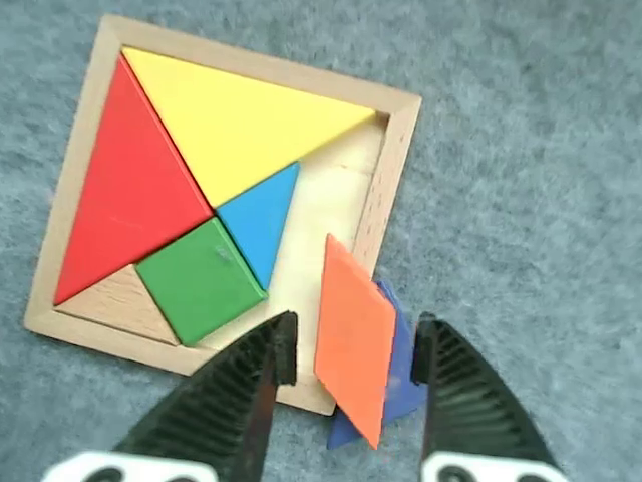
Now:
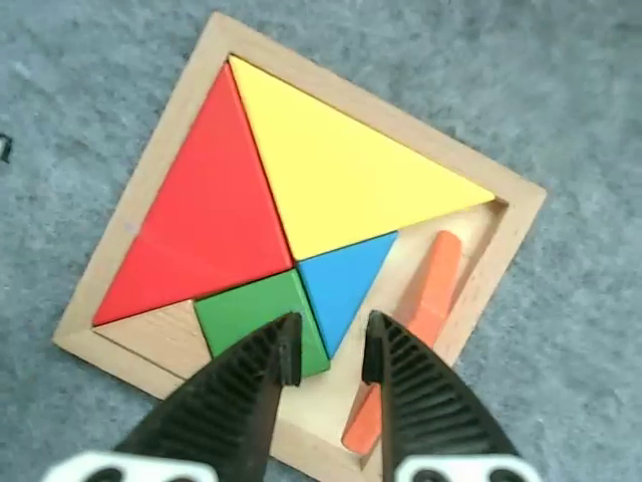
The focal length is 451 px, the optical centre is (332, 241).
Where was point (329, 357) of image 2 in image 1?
[263, 288]
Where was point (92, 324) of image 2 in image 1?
[53, 305]
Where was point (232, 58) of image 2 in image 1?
[125, 49]
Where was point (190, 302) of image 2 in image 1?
[131, 266]
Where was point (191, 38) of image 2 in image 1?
[91, 42]
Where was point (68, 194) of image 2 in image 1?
[15, 200]
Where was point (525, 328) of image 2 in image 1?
[436, 226]
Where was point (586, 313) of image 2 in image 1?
[489, 200]
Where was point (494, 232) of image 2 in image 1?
[383, 143]
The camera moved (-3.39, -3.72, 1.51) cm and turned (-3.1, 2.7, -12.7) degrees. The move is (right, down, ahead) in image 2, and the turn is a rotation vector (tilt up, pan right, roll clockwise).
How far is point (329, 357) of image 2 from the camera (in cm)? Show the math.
In image 1: (263, 288)
Lens distortion: small
Corrected for the turn = (263, 288) rotated by (3.1, -2.7, 12.7) degrees = (235, 245)
Shift in y = 245 - 357 = -112 px
Pixels from centre = 245 - 241 = 4 px
Depth = (focal length * move down - pixels from centre * move ahead) / shift = (451 * (-3.72) - 4 * 1.51) / (-112) = (-1677.72 - 6.04) / (-112) = -1683.76 / (-112) = 15.0 cm
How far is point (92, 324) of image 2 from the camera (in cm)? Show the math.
In image 1: (53, 305)
Lens distortion: small
Corrected for the turn = (53, 305) rotated by (3.1, -2.7, 12.7) degrees = (19, 215)
Shift in y = 215 - 324 = -109 px
Pixels from centre = 215 - 241 = -26 px
Depth = (focal length * move down - pixels from centre * move ahead) / shift = (451 * (-3.72) - (-26) * 1.51) / (-109) = (-1677.72 - (-39.26)) / (-109) = -1638.46 / (-109) = 15.0 cm
